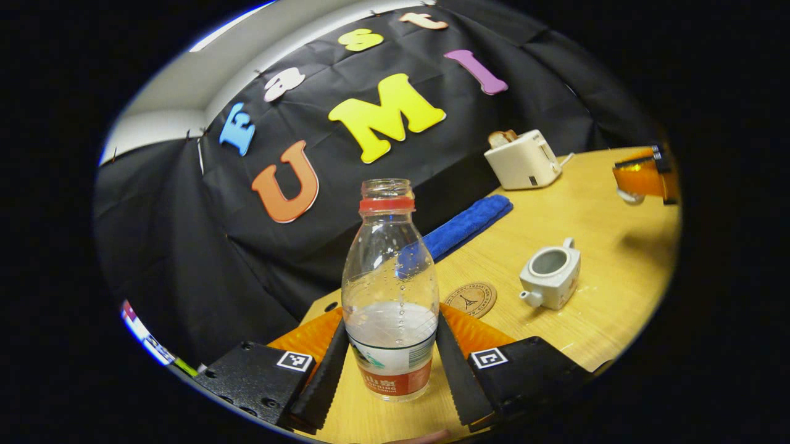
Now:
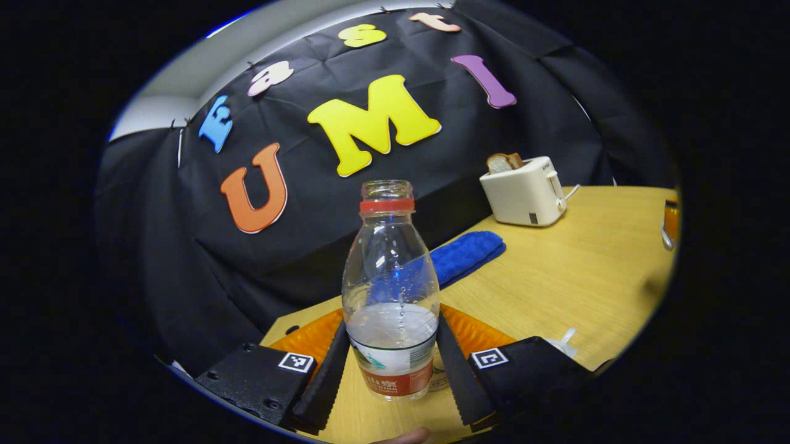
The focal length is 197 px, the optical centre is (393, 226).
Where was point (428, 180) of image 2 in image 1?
[439, 160]
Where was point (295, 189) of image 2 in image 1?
[326, 177]
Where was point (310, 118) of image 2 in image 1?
[331, 117]
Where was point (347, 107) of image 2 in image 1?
[363, 104]
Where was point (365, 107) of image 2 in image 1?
[378, 103]
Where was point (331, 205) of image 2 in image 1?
[360, 188]
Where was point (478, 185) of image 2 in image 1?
[484, 160]
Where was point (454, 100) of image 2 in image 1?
[453, 91]
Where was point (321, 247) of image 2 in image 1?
[355, 226]
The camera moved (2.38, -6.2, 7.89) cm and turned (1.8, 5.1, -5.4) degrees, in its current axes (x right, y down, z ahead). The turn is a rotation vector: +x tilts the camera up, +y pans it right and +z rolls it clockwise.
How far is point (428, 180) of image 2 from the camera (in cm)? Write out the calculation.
Match in image 1: (439, 160)
Lens distortion: too large to triangulate
Depth by eye ≈ 50.8 cm
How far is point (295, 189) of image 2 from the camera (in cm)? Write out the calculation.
Match in image 1: (326, 177)
Lens distortion: too large to triangulate
Depth by eye ≈ 50.8 cm
